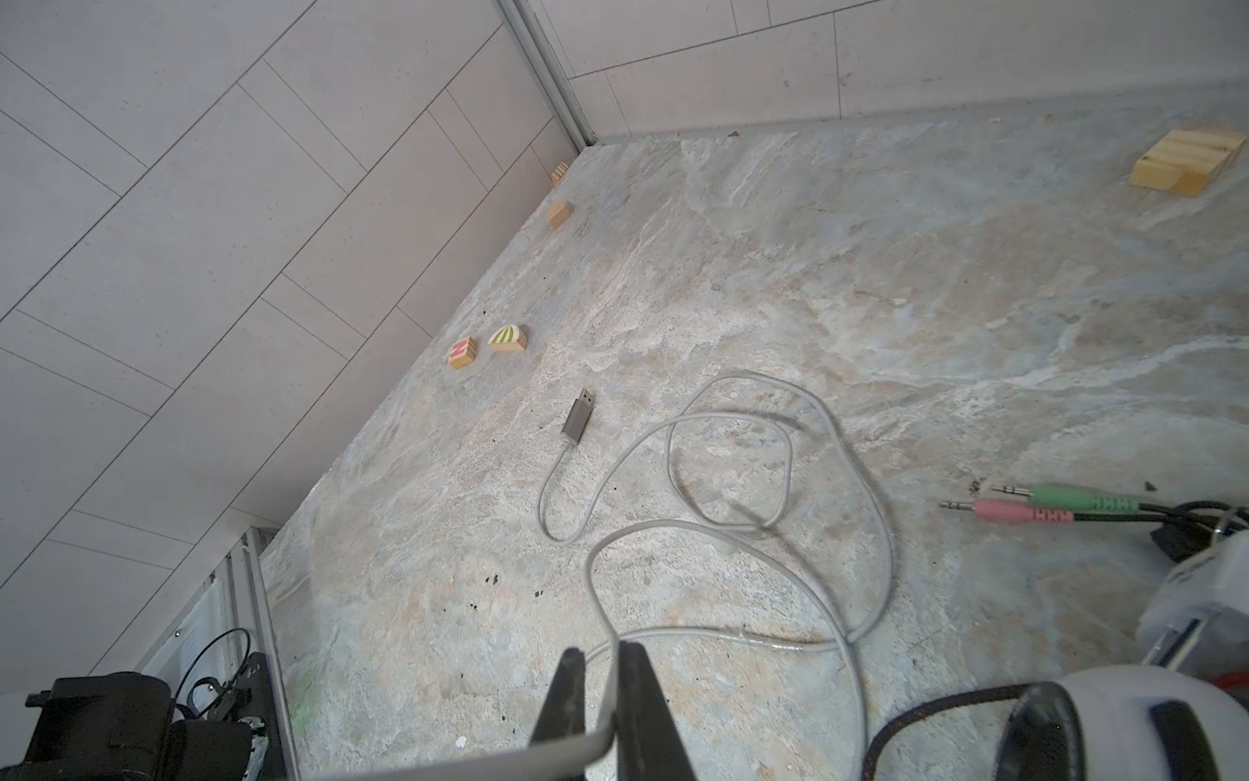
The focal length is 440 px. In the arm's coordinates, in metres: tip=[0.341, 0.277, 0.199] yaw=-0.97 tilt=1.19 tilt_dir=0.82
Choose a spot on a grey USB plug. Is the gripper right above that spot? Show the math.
Grey USB plug: at (577, 420)
Where the gripper would land: (770, 737)
Error right in the picture ≈ -0.109 m
Error up in the picture ≈ 0.216 m
Picture right, in the arm's axes = (cos(yaw), sin(yaw)) = (cos(-0.97), sin(-0.97)) = (0.565, -0.825)
Picture up, in the arm's axes = (-sin(yaw), cos(yaw)) = (0.825, 0.565)
Move = error right × picture right + error up × picture up = -0.109 × (0.565, -0.825) + 0.216 × (0.825, 0.565) = (0.117, 0.212) m
Target = tip + move = (0.341, 0.277) + (0.117, 0.212) = (0.458, 0.489) m
Length of the move = √(0.117² + 0.212²) = 0.242 m
Lined up (within 0.02 m)? 0.242 ≥ 0.02, so no
